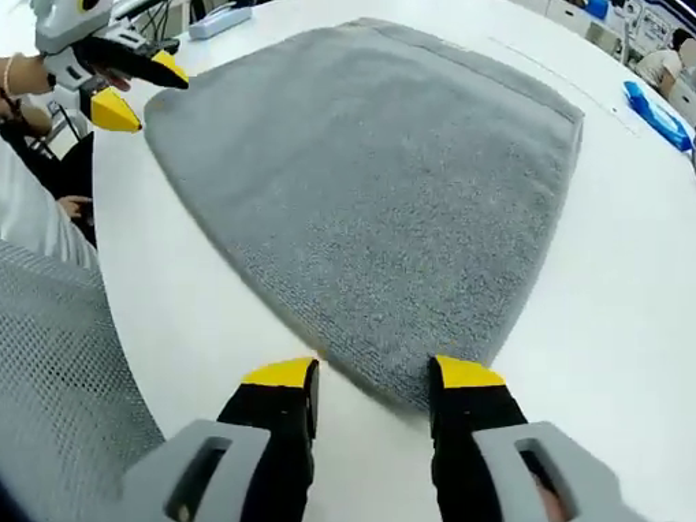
> Could you estimate how far point (213, 142) is from the camera?
Close to 19.6 cm.
> Depth reading at point (393, 325)?
13.4 cm from the camera.
> Which has the larger distance to the camera, point (300, 401) or point (483, 362)?
I think point (483, 362).
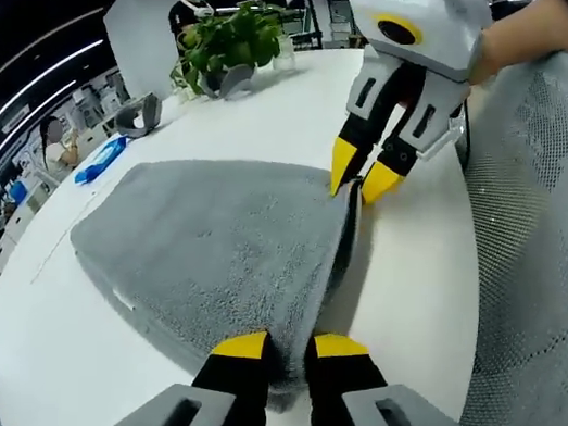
> Could you estimate how far point (396, 258) is from the camera?
Close to 14.1 cm.
> Depth reading at point (277, 396)?
9.5 cm from the camera.
> Which has the larger distance to the camera, point (479, 330) or point (452, 222)?
I think point (452, 222).
